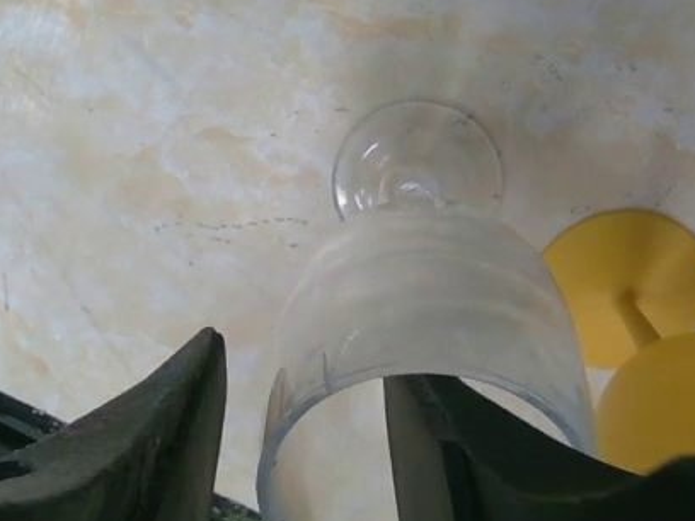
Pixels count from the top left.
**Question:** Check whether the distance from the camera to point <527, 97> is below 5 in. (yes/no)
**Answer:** No.

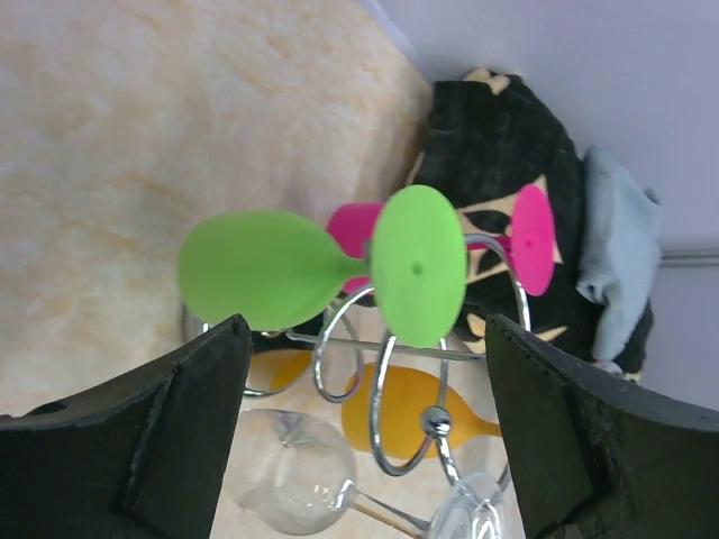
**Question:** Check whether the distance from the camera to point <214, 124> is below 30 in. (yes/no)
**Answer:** Yes.

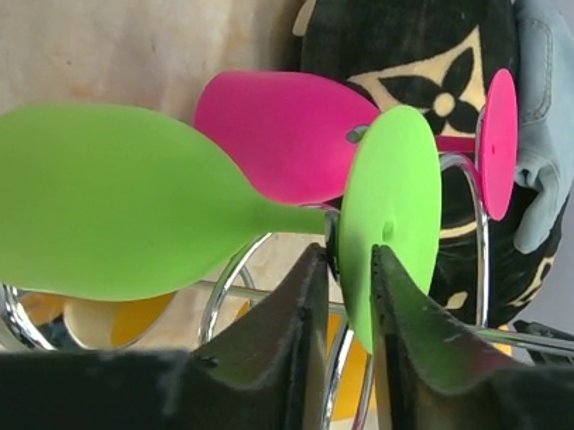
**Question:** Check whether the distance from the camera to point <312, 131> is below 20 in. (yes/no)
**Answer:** Yes.

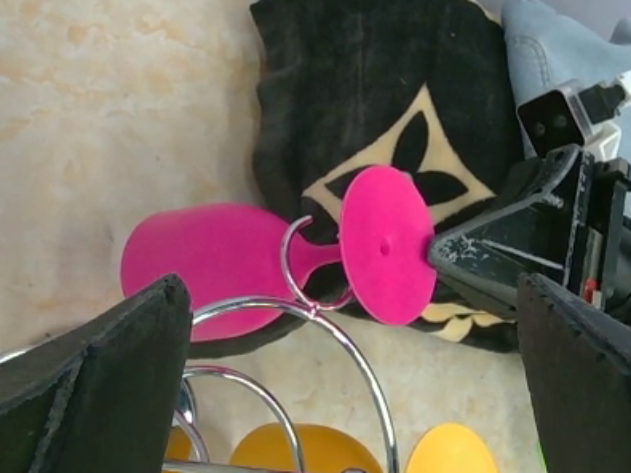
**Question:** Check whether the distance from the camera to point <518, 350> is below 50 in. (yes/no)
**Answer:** Yes.

